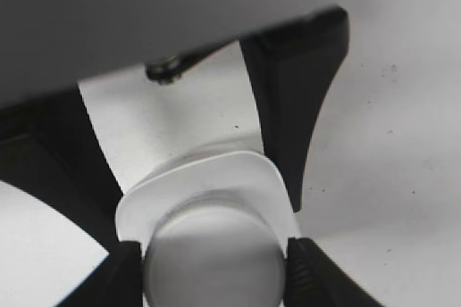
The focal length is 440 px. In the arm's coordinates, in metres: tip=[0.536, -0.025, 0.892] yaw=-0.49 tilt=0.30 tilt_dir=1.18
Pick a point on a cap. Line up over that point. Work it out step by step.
Cap: at (212, 287)
Where the gripper would land: (215, 273)
Gap right in the image ≈ -0.001 m
Gap up in the image ≈ -0.003 m
Image right, in the arm's axes = (cos(yaw), sin(yaw)) = (cos(-0.49), sin(-0.49)) = (0.882, -0.471)
Image up, in the arm's axes = (-sin(yaw), cos(yaw)) = (0.471, 0.882)
Move = gap right * image right + gap up * image up = -0.001 * (0.882, -0.471) + (-0.003) * (0.471, 0.882) = (-0.002, -0.002) m
Target = tip + move = (0.536, -0.025) + (-0.002, -0.002) = (0.534, -0.027) m
Distance to move = sqrt((-0.002)^2 + (-0.002)^2) = 0.003 m
Already lined up (within 0.02 m)? 0.003 < 0.02, so yes
